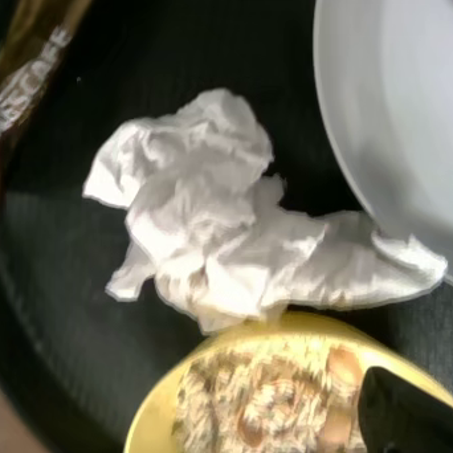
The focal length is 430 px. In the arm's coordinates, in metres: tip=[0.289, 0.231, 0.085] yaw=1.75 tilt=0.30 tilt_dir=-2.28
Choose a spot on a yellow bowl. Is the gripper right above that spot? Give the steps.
Yellow bowl: pixel (151, 451)
Spot straight below the gripper: (201, 305)
Error right in the picture ≈ -0.023 m
Error up in the picture ≈ -0.074 m
Picture right, in the arm's axes = (cos(yaw), sin(yaw)) = (cos(1.75), sin(1.75)) = (-0.178, 0.984)
Picture up, in the arm's axes = (-sin(yaw), cos(yaw)) = (-0.984, -0.178)
Move = error right * picture right + error up * picture up = -0.023 * (-0.178, 0.984) + (-0.074) * (-0.984, -0.178) = (0.077, -0.009) m
Target = tip + move = (0.289, 0.231) + (0.077, -0.009) = (0.366, 0.222) m
Distance to move = sqrt(0.077^2 + (-0.009)^2) = 0.078 m
Lined up (within 0.02 m)? 0.078 >= 0.02, so no
